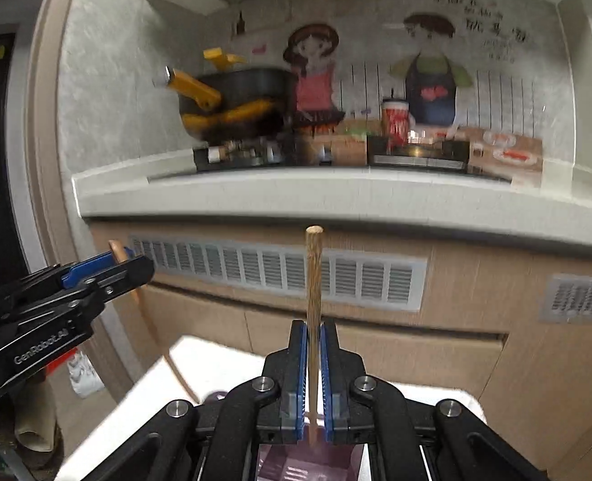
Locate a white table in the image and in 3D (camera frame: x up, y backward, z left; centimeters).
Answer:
(142, 401), at (-27.5, -37.3, 27.5)

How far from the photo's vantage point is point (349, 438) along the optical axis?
0.063 meters

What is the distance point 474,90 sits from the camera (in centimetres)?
63.8

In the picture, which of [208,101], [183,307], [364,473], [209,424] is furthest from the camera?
[183,307]

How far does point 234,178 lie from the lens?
36.6 cm

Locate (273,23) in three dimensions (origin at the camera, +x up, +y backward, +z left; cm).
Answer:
(79.3, -78.9, 9.5)

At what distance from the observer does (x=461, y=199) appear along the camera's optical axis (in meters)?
0.265

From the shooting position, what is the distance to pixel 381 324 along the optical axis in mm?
400

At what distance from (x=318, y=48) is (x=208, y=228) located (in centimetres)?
74.1

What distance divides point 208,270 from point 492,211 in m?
0.441

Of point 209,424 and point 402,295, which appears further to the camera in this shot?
point 402,295

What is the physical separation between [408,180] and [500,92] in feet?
2.366

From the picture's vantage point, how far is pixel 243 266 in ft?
1.446

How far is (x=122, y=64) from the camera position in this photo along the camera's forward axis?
1.980 feet

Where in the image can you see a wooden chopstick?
(312, 283)

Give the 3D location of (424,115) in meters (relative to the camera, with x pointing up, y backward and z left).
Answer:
(0.393, -0.734, -0.390)

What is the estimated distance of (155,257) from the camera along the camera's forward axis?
52.8cm

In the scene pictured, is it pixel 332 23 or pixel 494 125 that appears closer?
pixel 494 125

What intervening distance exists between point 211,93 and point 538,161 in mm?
943
